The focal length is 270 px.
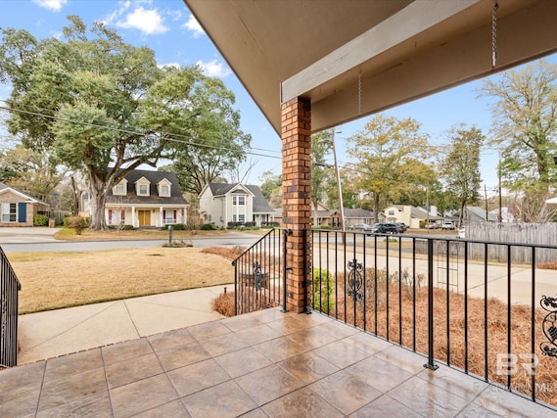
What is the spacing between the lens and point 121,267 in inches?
289

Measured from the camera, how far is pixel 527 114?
8192 mm

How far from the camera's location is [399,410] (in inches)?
53.9

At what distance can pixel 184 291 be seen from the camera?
568 centimetres

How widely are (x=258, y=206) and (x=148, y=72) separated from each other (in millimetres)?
12594

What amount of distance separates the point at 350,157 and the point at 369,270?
36.4 feet

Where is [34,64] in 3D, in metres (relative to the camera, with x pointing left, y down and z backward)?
(9.79, -5.82, -10.88)

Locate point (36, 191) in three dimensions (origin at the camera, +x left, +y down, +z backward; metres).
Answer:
(11.69, -0.85, -13.09)

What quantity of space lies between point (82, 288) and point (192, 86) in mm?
10736

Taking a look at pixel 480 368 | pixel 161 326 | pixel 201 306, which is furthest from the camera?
pixel 201 306

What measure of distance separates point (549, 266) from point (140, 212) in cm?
1943

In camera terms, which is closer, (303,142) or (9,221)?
(303,142)

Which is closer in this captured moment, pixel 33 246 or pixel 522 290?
pixel 522 290

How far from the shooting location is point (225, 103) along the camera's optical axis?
48.9 ft

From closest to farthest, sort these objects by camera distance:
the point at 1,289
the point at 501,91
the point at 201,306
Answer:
the point at 1,289, the point at 201,306, the point at 501,91

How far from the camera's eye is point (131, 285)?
597 centimetres

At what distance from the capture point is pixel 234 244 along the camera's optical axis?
12262 millimetres

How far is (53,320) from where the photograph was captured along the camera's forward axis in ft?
13.6

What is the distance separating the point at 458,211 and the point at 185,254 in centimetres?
1456

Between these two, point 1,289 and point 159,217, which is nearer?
point 1,289

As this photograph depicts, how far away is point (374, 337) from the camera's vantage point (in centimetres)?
222

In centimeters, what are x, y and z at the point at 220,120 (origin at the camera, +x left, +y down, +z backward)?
(303, -464, -1415)

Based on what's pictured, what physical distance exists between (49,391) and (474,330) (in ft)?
14.8
